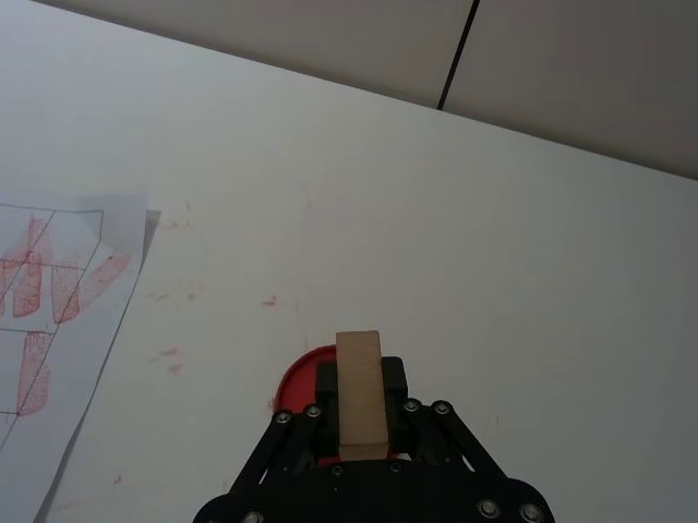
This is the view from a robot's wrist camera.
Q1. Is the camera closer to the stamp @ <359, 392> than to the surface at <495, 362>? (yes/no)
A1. Yes.

